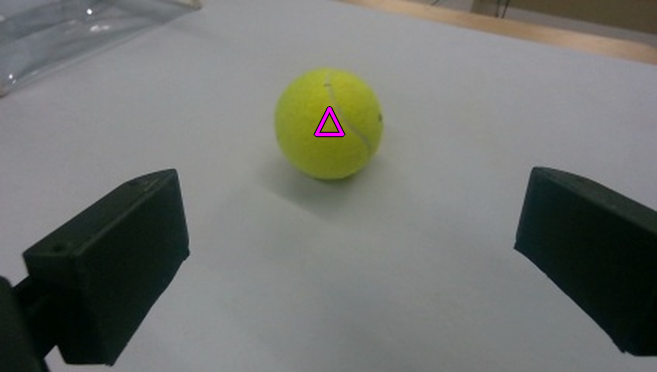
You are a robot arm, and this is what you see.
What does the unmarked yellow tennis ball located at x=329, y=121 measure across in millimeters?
62

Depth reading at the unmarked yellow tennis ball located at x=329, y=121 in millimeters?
176

